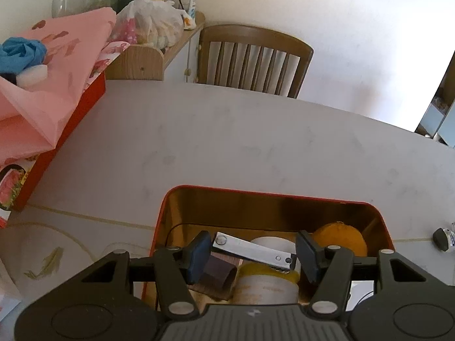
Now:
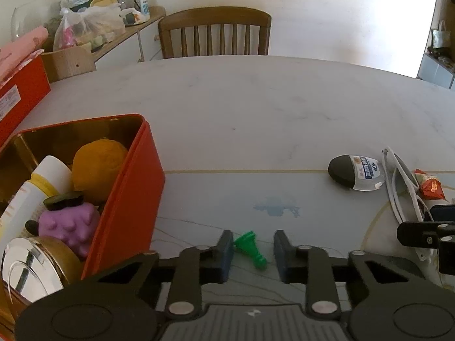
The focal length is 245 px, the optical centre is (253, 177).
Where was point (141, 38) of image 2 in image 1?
[190, 46]
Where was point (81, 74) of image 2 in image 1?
[146, 80]
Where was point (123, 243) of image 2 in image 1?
hidden
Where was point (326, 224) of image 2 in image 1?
[437, 274]
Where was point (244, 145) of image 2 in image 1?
[384, 216]
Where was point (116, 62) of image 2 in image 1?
[174, 71]
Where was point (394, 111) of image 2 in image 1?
[444, 184]
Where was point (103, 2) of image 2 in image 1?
out of view
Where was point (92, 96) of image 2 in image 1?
[192, 122]
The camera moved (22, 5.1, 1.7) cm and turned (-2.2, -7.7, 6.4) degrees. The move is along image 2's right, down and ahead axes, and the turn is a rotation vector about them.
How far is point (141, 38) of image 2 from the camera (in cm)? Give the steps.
Match in image 1: (190, 46)
Lens distortion: too large to triangulate
Estimated depth ~ 65.2 cm
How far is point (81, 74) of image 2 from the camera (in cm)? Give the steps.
Match in image 1: (146, 80)
Lens distortion: too large to triangulate
Estimated depth ~ 41.6 cm
